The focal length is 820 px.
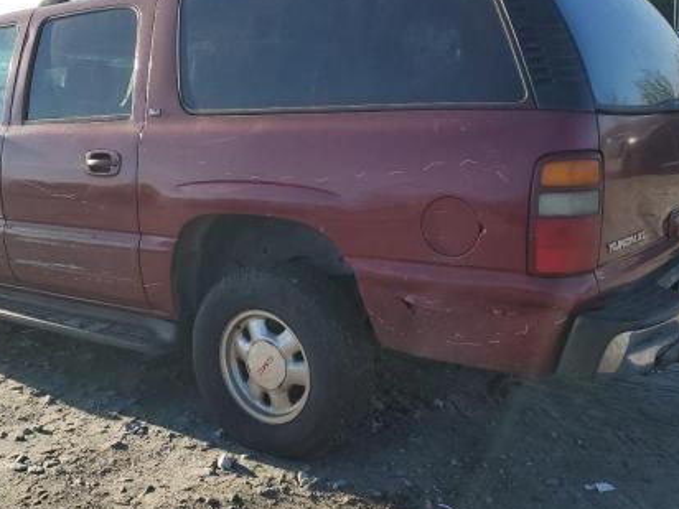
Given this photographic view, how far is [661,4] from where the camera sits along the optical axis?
65265 mm

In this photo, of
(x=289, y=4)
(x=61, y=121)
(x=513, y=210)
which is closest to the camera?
(x=513, y=210)

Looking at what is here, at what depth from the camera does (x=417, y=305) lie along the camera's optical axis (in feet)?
9.98

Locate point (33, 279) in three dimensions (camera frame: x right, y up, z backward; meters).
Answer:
(-1.62, -0.13, -4.26)

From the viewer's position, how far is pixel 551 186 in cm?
274

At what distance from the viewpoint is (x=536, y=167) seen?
2736mm

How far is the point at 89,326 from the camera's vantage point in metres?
3.96

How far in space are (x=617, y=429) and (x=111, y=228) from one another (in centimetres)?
252

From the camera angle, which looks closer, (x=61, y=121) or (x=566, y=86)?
(x=566, y=86)

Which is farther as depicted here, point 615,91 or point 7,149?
point 7,149

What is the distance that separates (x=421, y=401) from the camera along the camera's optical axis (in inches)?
162

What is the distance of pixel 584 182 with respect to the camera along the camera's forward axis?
278 cm

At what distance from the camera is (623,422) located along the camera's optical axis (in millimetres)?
3968

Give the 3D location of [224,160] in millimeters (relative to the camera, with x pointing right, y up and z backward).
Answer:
(-476, 390, -3379)

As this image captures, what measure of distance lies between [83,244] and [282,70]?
1350 millimetres

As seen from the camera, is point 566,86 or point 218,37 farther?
point 218,37

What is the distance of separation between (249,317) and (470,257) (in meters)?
1.07

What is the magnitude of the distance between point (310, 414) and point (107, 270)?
1259mm

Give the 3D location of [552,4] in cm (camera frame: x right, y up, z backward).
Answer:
(74, 88, -293)

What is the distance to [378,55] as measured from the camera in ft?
10.3

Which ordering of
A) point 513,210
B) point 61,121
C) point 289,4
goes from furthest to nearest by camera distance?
point 61,121 → point 289,4 → point 513,210

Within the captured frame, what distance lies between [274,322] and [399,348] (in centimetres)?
61

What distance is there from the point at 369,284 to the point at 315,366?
0.44 meters
